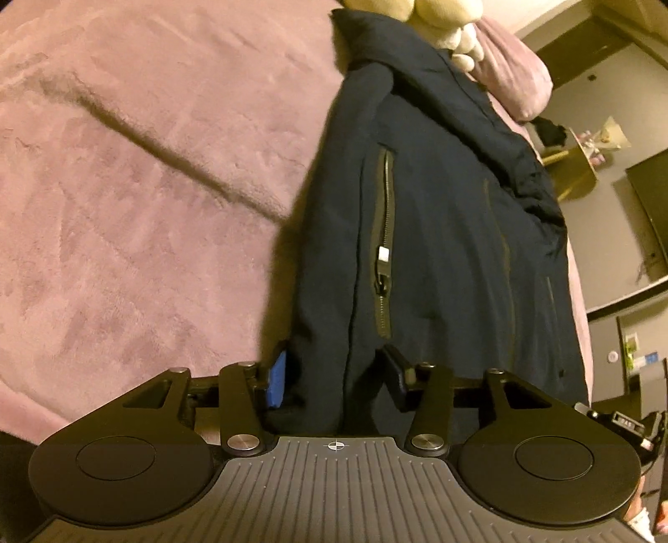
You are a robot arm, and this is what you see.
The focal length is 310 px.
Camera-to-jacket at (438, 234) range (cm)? approx. 23.8 cm
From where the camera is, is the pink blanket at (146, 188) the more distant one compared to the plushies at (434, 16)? no
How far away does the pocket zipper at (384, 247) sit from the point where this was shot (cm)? approx. 19.8 cm
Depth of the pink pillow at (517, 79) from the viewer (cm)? approx. 73.5 cm
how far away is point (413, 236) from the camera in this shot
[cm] approx. 21.8 cm
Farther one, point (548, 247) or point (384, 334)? point (548, 247)
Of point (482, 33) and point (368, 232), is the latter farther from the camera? no
